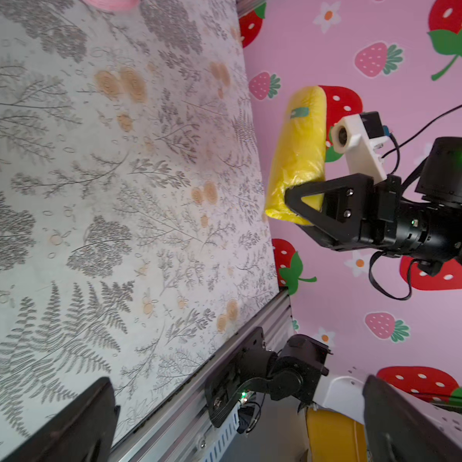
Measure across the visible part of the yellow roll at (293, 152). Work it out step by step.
Actual span: about 5.0 cm
Edges: (276, 150), (324, 157)
Span in the image = sqrt((324 - 276)^2 + (157 - 150)^2) = 49 px
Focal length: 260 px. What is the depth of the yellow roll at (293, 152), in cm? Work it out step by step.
Depth = focal length * actual span / span in the image = 260 * 5.0 / 49 = 26.5 cm
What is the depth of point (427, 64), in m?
0.529
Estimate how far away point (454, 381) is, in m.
0.575
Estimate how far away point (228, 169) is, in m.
0.511
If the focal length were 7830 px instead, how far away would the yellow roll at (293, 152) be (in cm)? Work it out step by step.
Depth = focal length * actual span / span in the image = 7830 * 5.0 / 49 = 799.0 cm
